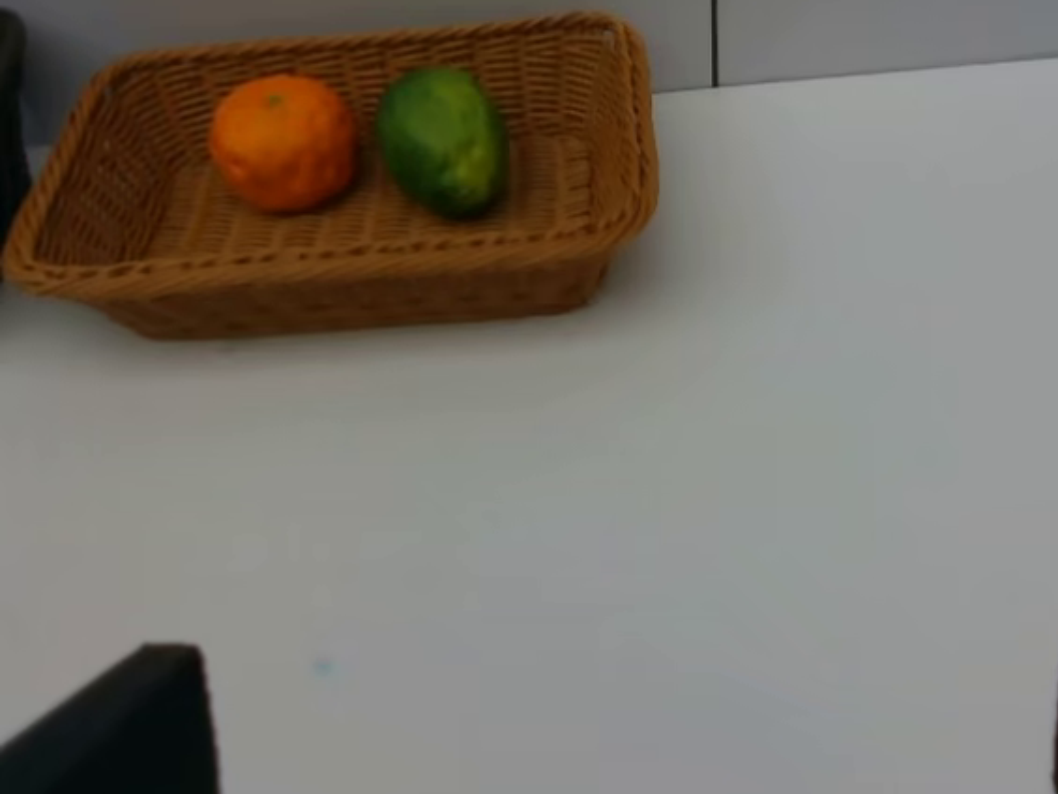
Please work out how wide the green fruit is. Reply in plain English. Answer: Something like 6.3 centimeters.
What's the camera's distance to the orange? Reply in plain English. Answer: Close to 56.9 centimeters.
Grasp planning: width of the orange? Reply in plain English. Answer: Roughly 7.3 centimeters.
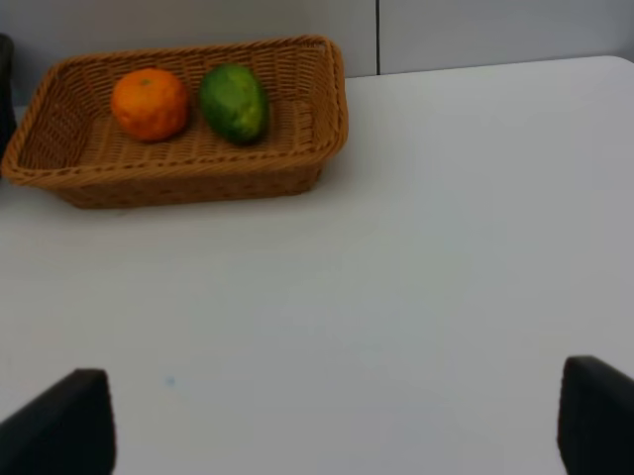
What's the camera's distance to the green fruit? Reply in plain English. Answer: Close to 55.6 centimeters.
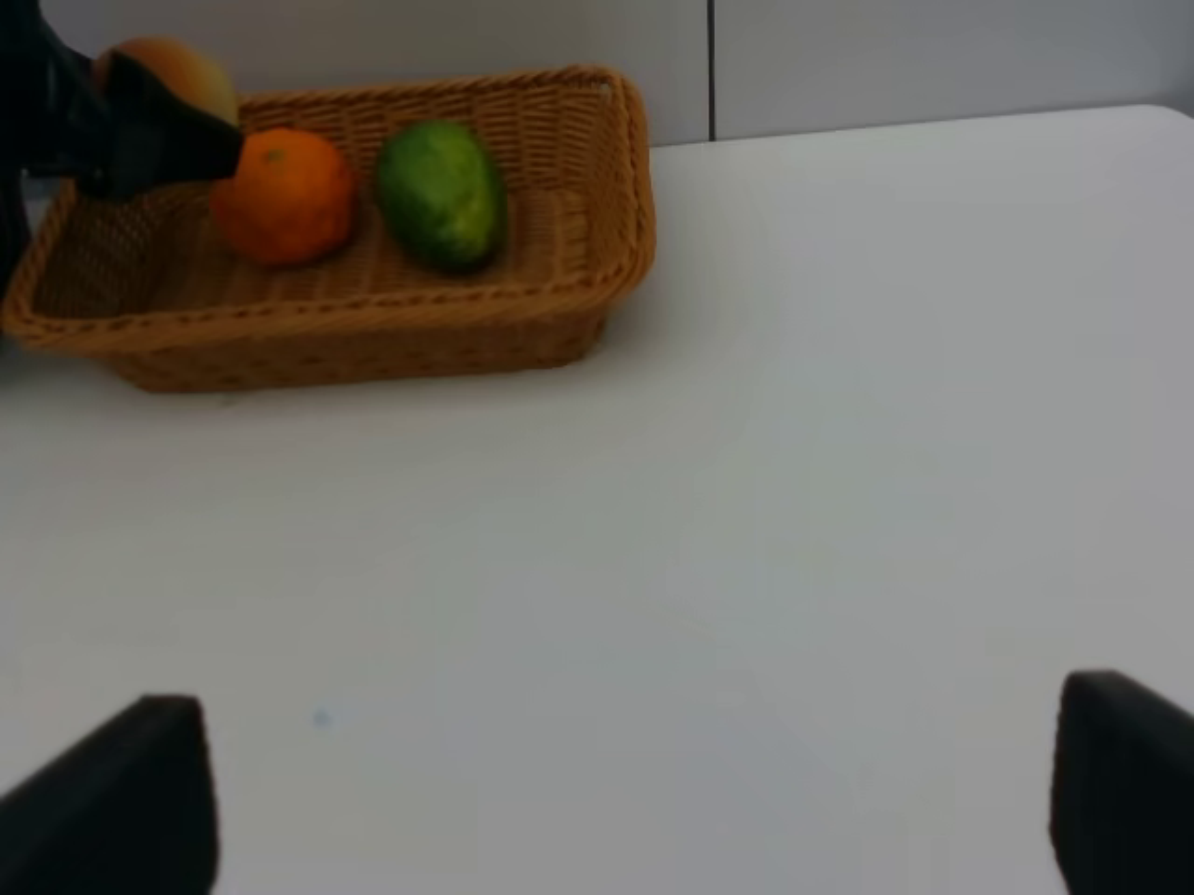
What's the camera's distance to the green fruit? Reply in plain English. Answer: Close to 55.6 centimeters.
